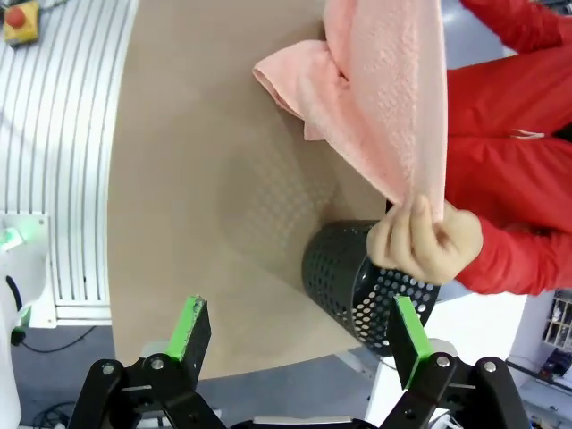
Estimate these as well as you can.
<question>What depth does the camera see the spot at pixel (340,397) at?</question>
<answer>Close to 2.018 m.</answer>
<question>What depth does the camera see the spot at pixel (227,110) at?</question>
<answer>Close to 0.540 m.</answer>
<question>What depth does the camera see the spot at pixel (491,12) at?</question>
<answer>Close to 0.429 m.</answer>
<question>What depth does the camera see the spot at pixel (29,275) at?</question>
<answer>Close to 0.463 m.</answer>
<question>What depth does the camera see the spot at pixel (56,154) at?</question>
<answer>Close to 0.525 m.</answer>
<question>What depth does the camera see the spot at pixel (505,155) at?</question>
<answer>Close to 0.498 m.</answer>
